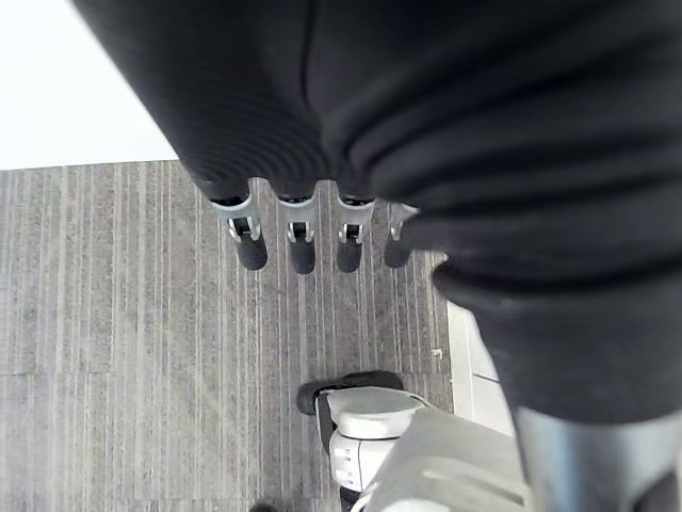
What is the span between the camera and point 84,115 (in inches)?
20.11

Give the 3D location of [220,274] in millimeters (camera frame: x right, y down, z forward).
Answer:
(-232, 15, 570)

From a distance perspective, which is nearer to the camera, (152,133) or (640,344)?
(640,344)

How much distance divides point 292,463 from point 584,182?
618 millimetres

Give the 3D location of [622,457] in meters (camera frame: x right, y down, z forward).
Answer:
(0.071, 0.050, 0.084)

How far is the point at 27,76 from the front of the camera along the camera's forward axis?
44.3 centimetres

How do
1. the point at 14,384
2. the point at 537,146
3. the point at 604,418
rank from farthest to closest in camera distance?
the point at 14,384 → the point at 604,418 → the point at 537,146

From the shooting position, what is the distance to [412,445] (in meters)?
0.183

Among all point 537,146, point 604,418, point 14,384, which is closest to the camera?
point 537,146

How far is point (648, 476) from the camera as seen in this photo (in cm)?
8.5

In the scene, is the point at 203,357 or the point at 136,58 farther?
the point at 203,357

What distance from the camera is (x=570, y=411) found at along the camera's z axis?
0.273 feet

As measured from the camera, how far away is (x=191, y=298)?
567mm

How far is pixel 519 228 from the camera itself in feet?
0.232

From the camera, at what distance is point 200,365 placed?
55.9 cm

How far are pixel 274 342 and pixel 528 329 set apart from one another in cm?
52.9

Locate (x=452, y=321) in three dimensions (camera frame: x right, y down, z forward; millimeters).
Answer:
(172, 95, 552)

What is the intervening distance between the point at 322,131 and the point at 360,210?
0.328 feet

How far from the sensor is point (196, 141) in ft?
0.273

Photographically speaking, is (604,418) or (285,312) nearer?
(604,418)

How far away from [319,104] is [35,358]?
0.755 meters

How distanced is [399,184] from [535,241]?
0.106 feet
